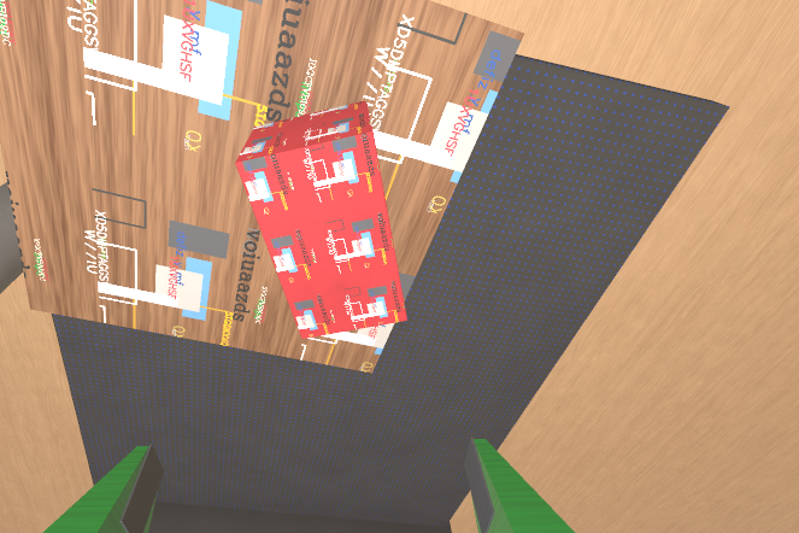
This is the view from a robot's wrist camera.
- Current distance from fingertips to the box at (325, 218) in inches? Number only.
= 9.6
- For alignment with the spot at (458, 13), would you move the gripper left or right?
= right
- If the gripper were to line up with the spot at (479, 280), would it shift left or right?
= right
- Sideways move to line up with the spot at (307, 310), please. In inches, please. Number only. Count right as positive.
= -0.8
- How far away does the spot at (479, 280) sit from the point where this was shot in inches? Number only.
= 20.0
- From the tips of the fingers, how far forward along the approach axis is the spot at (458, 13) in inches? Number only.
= 13.2
